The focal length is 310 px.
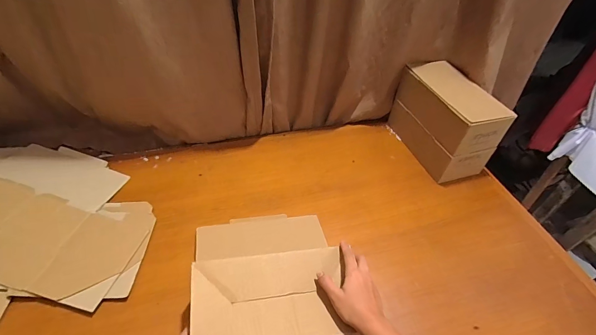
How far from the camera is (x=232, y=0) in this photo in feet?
2.010

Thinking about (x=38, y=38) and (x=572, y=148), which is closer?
(x=38, y=38)

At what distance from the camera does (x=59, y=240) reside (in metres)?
0.621

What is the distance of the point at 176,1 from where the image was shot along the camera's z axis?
23.09 inches

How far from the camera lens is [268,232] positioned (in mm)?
680

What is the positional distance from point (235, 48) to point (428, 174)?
57.9 cm

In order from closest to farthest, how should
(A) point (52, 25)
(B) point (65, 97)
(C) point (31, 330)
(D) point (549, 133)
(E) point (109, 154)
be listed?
1. (C) point (31, 330)
2. (A) point (52, 25)
3. (B) point (65, 97)
4. (E) point (109, 154)
5. (D) point (549, 133)

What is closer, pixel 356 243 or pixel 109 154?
pixel 356 243

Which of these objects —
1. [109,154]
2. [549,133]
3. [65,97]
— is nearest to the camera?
[65,97]

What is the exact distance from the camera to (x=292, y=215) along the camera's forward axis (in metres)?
0.731

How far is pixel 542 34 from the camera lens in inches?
28.52

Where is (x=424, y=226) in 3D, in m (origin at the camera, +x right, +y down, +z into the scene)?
(0.296, 0.138, 0.734)

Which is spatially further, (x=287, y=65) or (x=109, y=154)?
(x=109, y=154)

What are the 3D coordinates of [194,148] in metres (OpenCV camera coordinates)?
(-0.287, -0.052, 0.870)

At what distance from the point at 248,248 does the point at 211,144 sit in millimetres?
364

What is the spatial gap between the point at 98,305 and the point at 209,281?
0.795 ft

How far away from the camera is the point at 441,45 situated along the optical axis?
813 millimetres

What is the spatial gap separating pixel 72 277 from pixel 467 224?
0.831 metres

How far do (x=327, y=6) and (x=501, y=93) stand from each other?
518 mm

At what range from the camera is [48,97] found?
755 millimetres

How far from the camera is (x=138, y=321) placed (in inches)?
21.57

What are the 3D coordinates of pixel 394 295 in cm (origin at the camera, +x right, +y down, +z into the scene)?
(18.9, 25.2, 61.7)

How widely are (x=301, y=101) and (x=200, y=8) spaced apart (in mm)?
350
